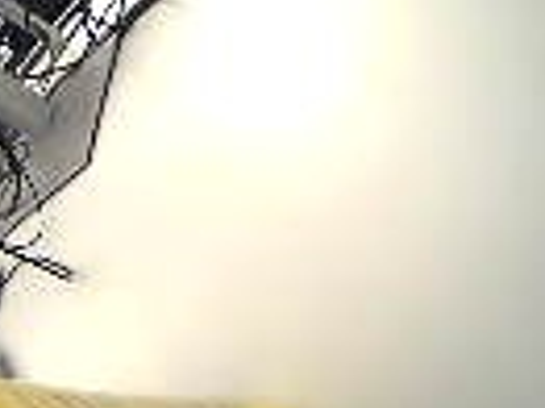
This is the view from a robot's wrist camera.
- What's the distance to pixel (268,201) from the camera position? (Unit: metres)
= 0.143
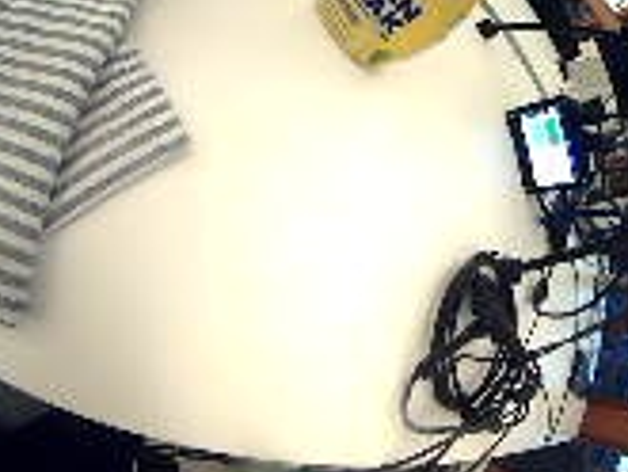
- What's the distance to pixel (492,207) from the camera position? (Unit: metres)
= 0.317
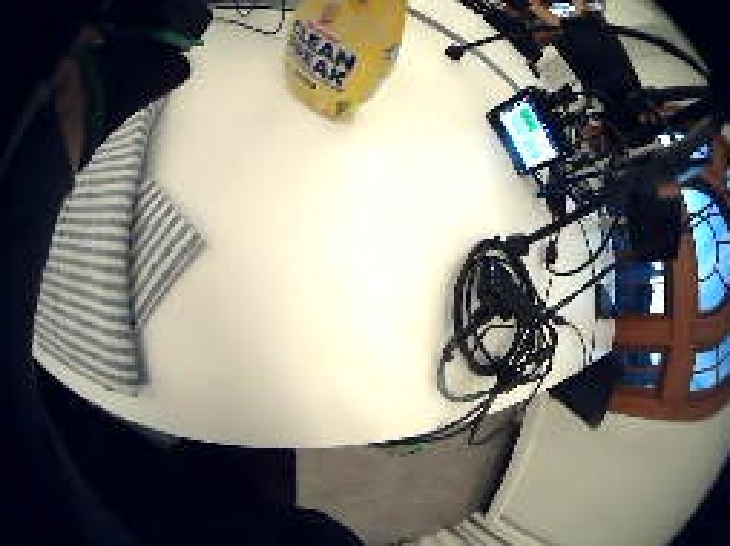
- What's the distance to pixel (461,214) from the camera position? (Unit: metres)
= 0.237
